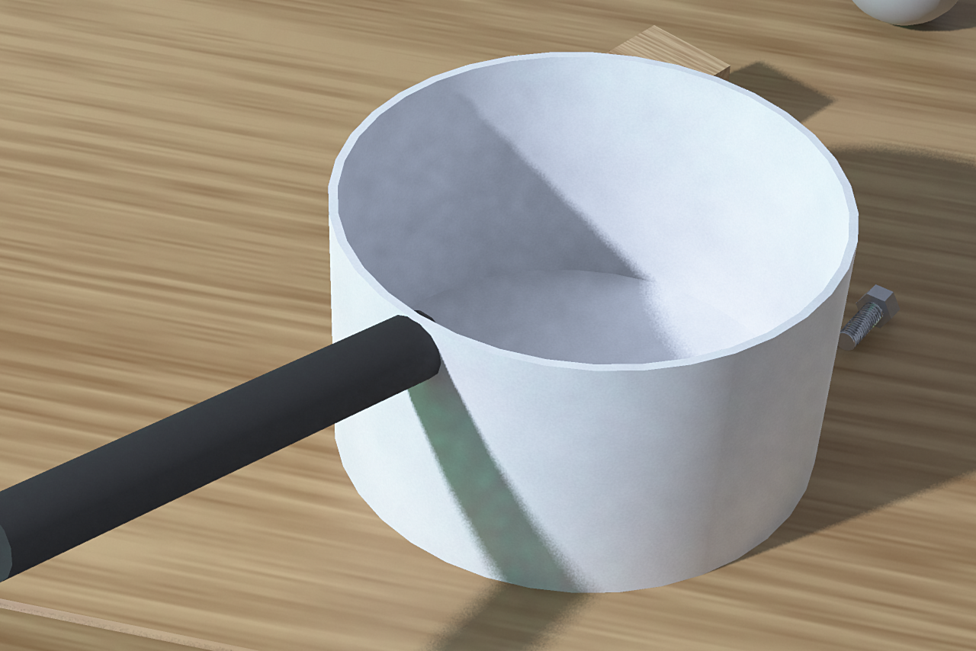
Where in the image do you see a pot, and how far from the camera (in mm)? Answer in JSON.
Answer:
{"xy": [549, 265], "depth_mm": 994}

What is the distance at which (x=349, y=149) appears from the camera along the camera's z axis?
35.15 inches

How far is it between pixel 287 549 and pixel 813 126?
314mm

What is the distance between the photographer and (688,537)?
86.7cm

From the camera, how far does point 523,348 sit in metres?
0.96

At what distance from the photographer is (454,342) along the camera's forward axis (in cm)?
82.0

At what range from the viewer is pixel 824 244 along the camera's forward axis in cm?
91.0

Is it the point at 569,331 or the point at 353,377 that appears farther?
the point at 569,331

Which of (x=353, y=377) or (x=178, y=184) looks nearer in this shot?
(x=353, y=377)

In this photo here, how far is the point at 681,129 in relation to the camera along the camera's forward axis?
3.115 ft

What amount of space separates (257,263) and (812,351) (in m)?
0.24

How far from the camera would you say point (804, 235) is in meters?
0.93

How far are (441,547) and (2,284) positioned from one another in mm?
208

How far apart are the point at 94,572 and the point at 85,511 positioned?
14.9 centimetres

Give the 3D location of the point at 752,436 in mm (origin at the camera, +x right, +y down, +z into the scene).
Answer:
(82, 34, 852)

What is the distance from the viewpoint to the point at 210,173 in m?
1.04

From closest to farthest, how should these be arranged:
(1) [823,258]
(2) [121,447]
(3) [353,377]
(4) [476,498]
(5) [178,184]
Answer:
(2) [121,447], (3) [353,377], (4) [476,498], (1) [823,258], (5) [178,184]

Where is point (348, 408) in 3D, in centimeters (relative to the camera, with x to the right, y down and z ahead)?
(-4.1, 2.4, 80.1)
